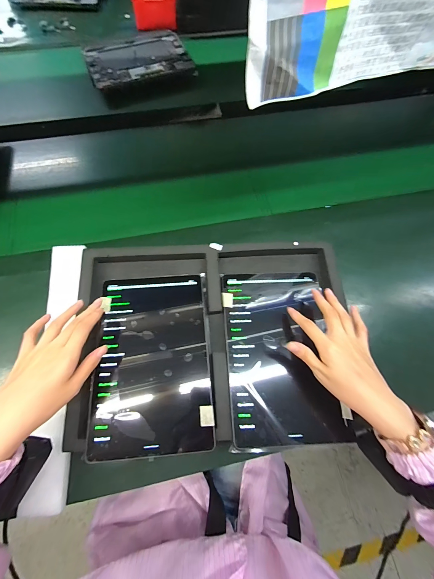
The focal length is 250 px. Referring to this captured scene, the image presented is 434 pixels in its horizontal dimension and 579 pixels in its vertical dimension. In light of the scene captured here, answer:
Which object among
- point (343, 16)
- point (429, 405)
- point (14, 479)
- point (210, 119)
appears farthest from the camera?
point (210, 119)

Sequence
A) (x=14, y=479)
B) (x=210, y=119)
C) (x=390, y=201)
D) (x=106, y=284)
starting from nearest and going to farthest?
(x=14, y=479) → (x=106, y=284) → (x=390, y=201) → (x=210, y=119)

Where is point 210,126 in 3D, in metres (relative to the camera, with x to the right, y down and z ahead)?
(-0.020, -0.407, 0.596)

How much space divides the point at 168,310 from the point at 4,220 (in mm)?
371

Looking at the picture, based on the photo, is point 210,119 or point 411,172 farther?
point 210,119

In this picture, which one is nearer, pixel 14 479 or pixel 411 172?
pixel 14 479

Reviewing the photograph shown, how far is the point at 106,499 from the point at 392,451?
0.50 m

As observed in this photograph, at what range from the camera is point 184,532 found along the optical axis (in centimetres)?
38.3

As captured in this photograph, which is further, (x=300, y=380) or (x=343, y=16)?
(x=300, y=380)

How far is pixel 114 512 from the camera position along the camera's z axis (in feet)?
1.52

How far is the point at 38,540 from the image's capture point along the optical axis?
77.8cm

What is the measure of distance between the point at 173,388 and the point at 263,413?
12.9cm

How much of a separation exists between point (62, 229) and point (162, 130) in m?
0.34

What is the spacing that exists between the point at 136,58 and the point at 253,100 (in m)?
0.61

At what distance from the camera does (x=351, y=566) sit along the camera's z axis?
35.27 inches

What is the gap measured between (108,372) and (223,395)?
0.553 feet

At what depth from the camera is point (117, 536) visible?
41.2 cm

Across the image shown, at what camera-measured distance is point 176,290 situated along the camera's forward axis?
42.0 cm

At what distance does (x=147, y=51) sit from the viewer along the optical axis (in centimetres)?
61.3

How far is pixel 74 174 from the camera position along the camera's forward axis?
52.5 cm

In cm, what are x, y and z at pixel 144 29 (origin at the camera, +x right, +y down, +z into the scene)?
(-21.2, -74.7, 66.4)

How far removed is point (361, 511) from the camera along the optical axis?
36.13 inches

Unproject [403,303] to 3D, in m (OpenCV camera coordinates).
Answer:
(0.363, 0.026, 0.510)
